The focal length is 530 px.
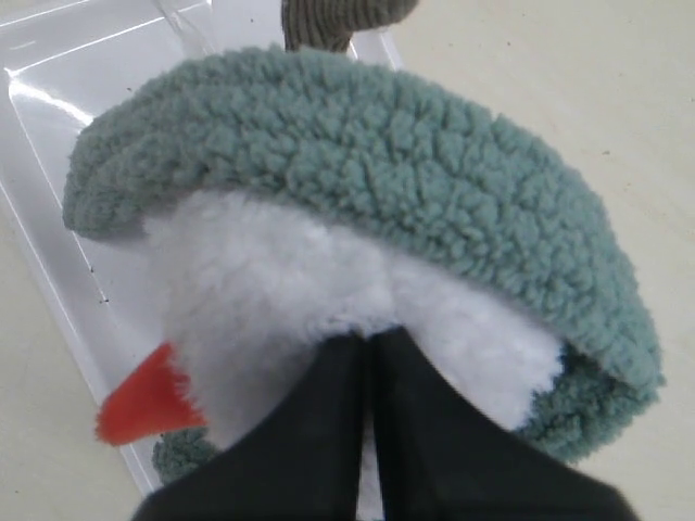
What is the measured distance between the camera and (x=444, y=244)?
105 millimetres

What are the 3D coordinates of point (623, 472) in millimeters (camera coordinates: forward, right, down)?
(315, 162, 136)

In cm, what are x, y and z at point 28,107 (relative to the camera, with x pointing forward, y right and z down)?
(24.4, -14.3, -5.9)

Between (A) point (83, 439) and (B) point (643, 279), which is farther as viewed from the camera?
(B) point (643, 279)

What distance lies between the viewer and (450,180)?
10.3 centimetres

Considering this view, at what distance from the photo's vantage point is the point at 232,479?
0.197ft

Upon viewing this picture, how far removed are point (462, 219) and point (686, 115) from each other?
307 millimetres

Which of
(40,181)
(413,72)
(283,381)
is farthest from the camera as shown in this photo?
(413,72)

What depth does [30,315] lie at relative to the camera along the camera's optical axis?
243mm

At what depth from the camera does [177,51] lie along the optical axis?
26.1 centimetres

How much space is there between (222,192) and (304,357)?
0.040 meters

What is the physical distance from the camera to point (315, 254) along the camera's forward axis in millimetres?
111

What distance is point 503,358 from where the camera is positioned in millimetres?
118

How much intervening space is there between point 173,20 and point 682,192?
30.8 centimetres

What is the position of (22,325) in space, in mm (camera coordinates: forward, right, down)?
(242, -145, 38)

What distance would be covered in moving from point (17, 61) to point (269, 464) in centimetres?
25.0

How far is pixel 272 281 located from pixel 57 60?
0.200 meters

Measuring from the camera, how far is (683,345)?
32.8cm

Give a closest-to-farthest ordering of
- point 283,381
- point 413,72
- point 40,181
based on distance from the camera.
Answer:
point 283,381 < point 40,181 < point 413,72

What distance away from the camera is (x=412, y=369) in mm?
93

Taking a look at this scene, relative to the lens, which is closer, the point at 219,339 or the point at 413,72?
the point at 219,339

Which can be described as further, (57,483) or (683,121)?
(683,121)

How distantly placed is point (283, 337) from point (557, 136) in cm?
25.2
